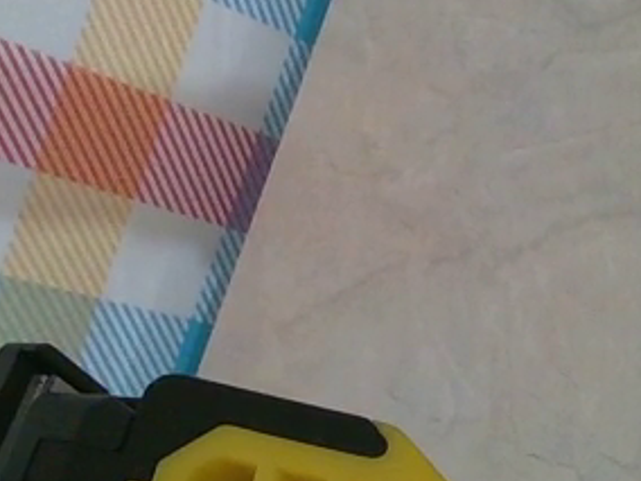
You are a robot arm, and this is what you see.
(1) Could you check if the point at (238,188) is closer to the camera than 20 inches? Answer yes or no.
Solution: No
(2) I want to know how far the point at (89,324) is from the point at (238,188). Use a full sentence.
Solution: The real-world distance between the point at (89,324) and the point at (238,188) is approximately 6.7 inches.
(3) Report the depth value at the point at (621,206). Tell me briefly.
Solution: The camera depth at the point at (621,206) is 16.6 inches.
(4) Am I right that the point at (28,416) is closer to the camera than the point at (89,324), or not? Answer yes or no.
Solution: Yes
